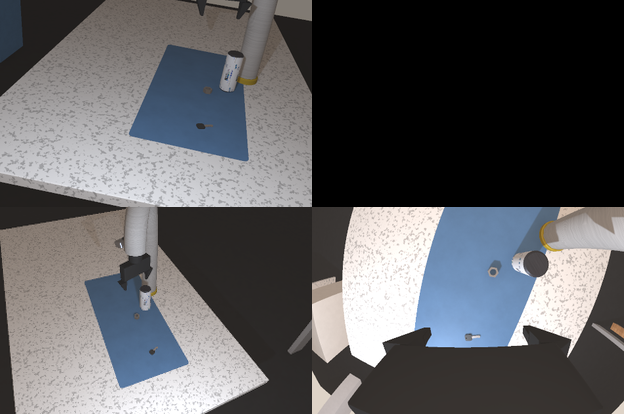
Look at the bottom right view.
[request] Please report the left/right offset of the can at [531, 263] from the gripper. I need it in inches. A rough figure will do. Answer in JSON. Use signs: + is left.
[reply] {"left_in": -4}
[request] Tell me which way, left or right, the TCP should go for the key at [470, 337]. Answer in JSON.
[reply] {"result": "left"}
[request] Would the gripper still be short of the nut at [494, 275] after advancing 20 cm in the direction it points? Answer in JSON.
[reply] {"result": true}
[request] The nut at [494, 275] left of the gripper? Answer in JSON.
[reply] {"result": false}
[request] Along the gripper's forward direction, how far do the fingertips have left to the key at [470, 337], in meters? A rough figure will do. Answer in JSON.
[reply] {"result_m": 0.26}
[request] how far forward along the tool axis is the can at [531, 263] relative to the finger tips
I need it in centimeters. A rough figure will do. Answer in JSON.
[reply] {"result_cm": 13}
